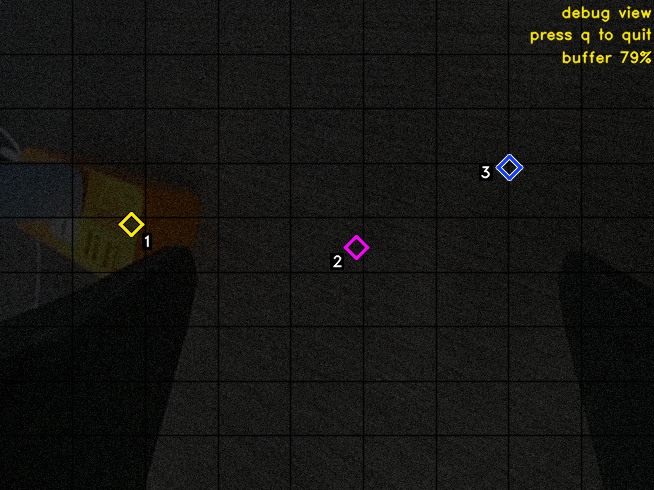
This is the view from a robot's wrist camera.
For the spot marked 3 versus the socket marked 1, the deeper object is the socket marked 1.
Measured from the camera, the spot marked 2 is 24.2 centimetres away.
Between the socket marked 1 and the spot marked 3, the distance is 18.2 centimetres.
